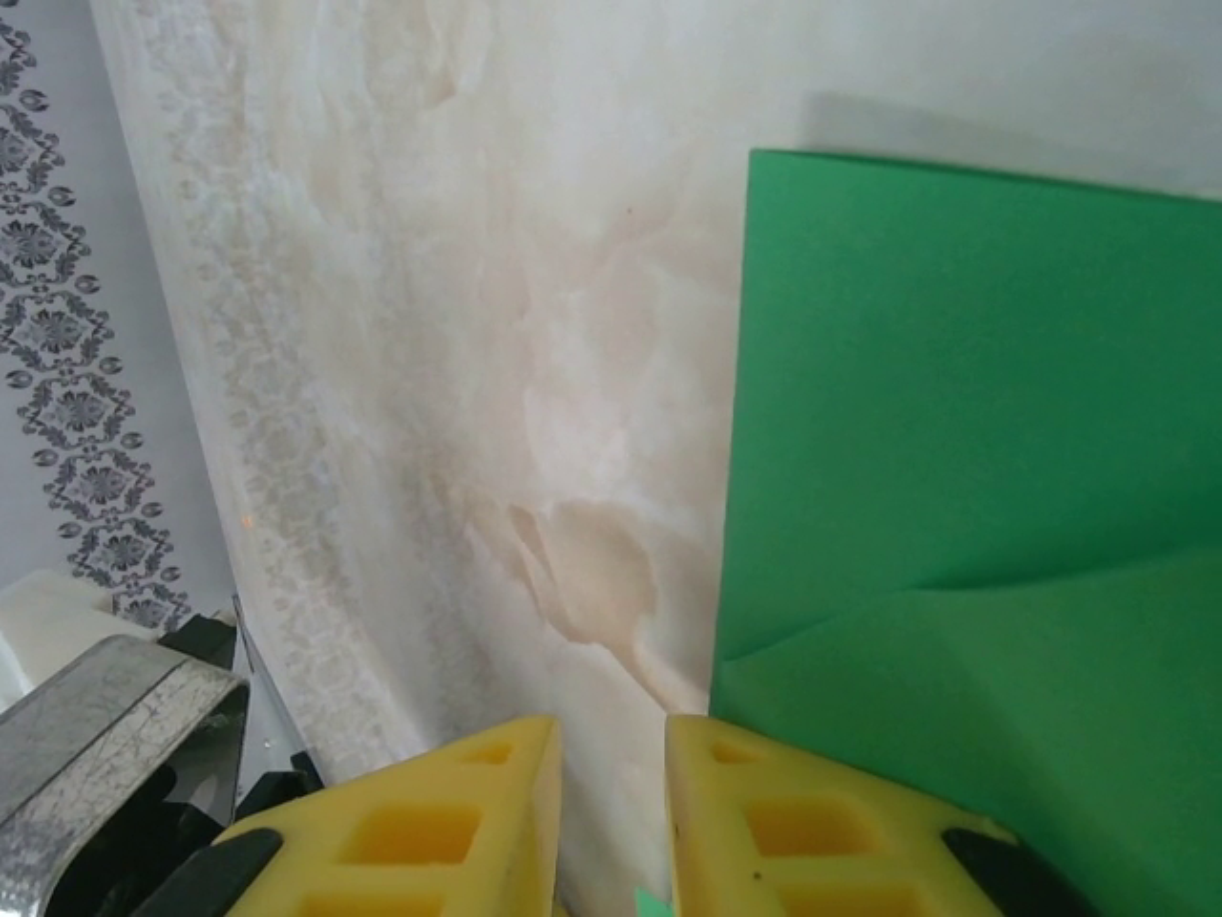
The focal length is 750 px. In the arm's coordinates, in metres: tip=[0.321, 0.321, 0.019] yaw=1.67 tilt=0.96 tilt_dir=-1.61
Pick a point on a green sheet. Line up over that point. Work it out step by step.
Green sheet: at (955, 423)
Spot straight below the gripper: (683, 717)
Error right in the image ≈ 0.034 m
Error up in the image ≈ 0.049 m
Image right, in the arm's axes = (cos(yaw), sin(yaw)) = (cos(1.67), sin(1.67)) = (-0.099, 0.995)
Image up, in the arm's axes = (-sin(yaw), cos(yaw)) = (-0.995, -0.099)
Move = error right × image right + error up × image up = 0.034 × (-0.099, 0.995) + 0.049 × (-0.995, -0.099) = (-0.052, 0.029) m
Goal = tip + move = (0.321, 0.321) + (-0.052, 0.029) = (0.269, 0.350) m
Distance to move = √((-0.052)² + 0.029²) = 0.060 m
Lined up to begin with (within 0.02 m)? 0.060 ≥ 0.02, so no
